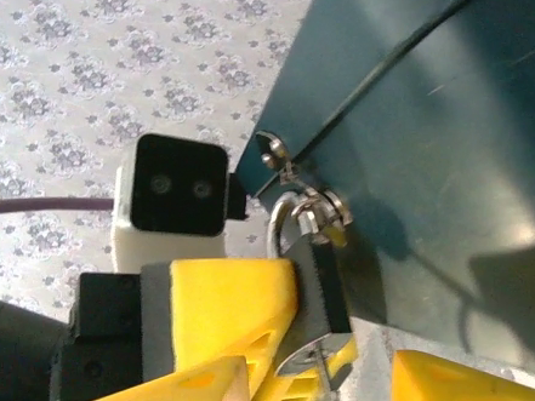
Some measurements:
1. Ranking the objects by how close they appear to the image's bottom edge, closest first, does the padlock @ 318,301 rank above the key @ 322,373? Return JSON.
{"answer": "no"}
2. If paint floods the photo upward from the bottom, does the padlock @ 318,301 stay clear of it longer than the key @ 322,373? Return JSON.
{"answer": "yes"}
